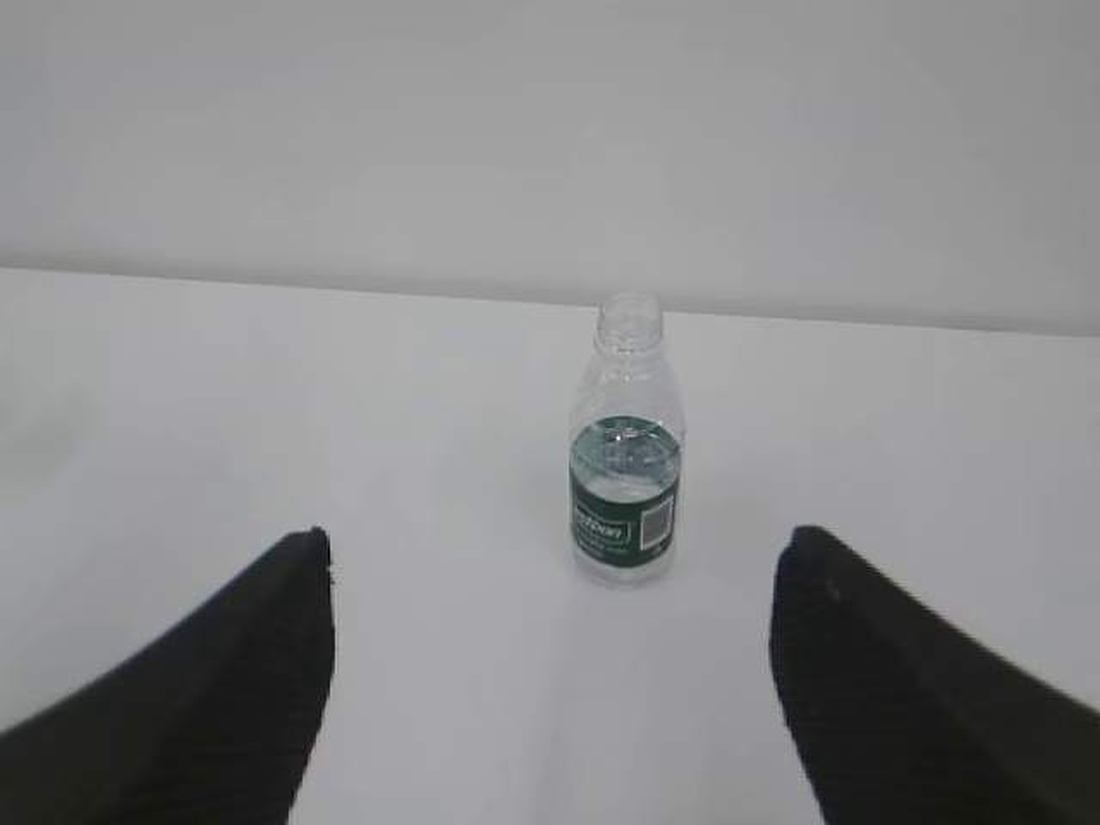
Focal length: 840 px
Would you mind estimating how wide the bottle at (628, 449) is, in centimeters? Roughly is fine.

6 cm

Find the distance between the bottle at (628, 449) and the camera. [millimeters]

397 mm

